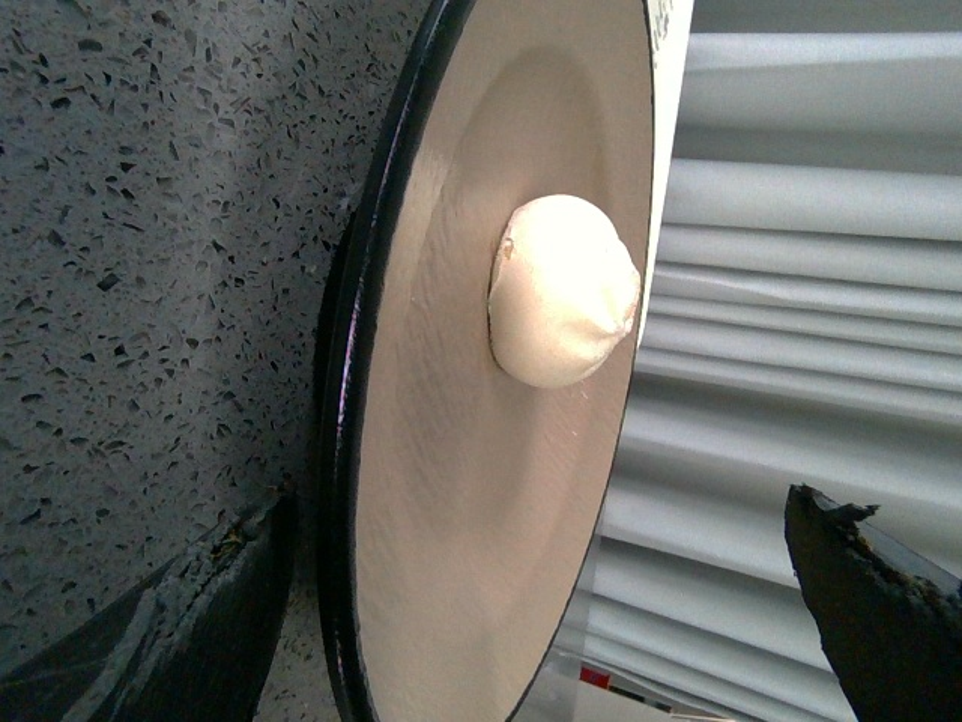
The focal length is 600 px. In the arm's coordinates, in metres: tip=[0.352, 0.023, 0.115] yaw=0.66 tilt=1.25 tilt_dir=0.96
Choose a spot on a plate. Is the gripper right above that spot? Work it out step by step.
Plate: at (466, 474)
Where the gripper would land: (228, 451)
Gap right in the image: about 0.076 m
Gap up in the image: about -0.032 m
Image right, in the arm's axes = (cos(yaw), sin(yaw)) = (cos(0.66), sin(0.66)) = (0.790, 0.613)
Image up, in the arm's axes = (-sin(yaw), cos(yaw)) = (-0.613, 0.790)
Move = gap right * image right + gap up * image up = 0.076 * (0.790, 0.613) + (-0.032) * (-0.613, 0.790) = (0.080, 0.021) m
Goal = tip + move = (0.352, 0.023) + (0.080, 0.021) = (0.432, 0.044) m
Distance to move = sqrt(0.080^2 + 0.021^2) = 0.083 m
Lined up (within 0.02 m)? 0.083 >= 0.02, so no
